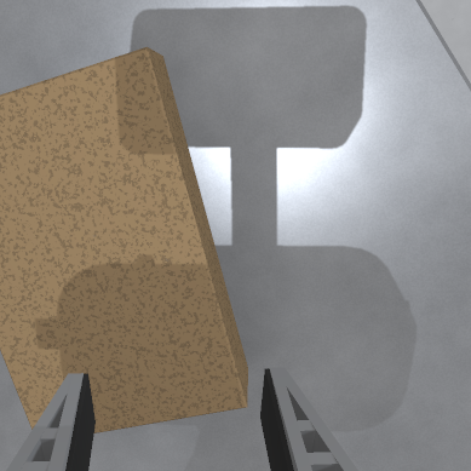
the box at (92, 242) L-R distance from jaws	Left: 3.1 cm.
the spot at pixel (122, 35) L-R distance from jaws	Left: 1.9 cm.
